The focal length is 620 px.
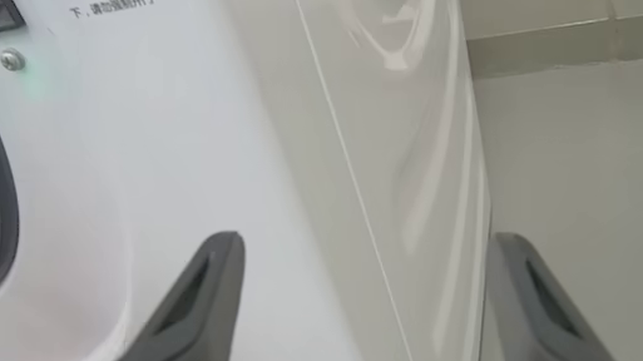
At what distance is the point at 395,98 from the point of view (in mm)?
328

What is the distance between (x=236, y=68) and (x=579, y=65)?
2.812 feet

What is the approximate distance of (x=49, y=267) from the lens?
31.3 centimetres

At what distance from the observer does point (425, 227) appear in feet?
1.253

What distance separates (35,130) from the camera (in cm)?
24.9

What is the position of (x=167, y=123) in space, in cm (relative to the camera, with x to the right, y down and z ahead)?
(-5.1, -1.9, 20.2)

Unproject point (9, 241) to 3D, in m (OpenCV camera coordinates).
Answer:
(-0.154, 0.030, 0.307)

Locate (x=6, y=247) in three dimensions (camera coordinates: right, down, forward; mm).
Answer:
(-157, 33, 311)

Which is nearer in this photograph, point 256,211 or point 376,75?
point 256,211

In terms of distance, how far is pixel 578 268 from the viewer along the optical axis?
0.640m

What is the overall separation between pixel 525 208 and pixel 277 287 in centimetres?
54.9

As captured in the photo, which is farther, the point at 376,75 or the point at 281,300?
the point at 376,75

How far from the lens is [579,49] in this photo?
0.895 m

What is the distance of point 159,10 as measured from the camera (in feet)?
0.569

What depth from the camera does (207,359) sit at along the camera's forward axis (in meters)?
0.084

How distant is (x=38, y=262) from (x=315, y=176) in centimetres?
17.0

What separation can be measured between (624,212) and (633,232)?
0.109 ft

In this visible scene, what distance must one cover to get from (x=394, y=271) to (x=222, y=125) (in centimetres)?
14.7

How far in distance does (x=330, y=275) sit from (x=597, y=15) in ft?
2.649

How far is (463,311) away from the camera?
483 millimetres
